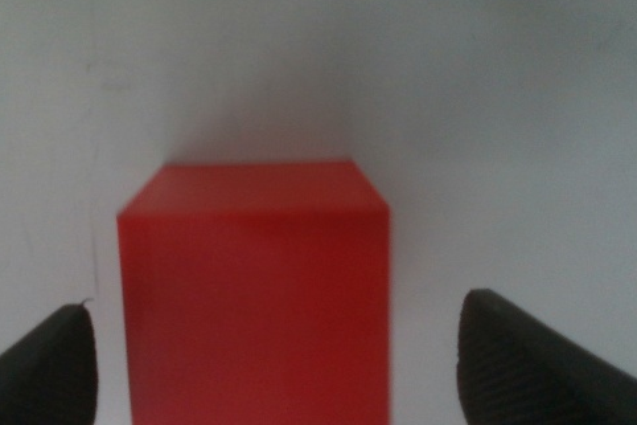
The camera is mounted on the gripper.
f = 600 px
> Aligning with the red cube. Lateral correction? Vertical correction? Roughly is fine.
6 mm left, 9 mm up
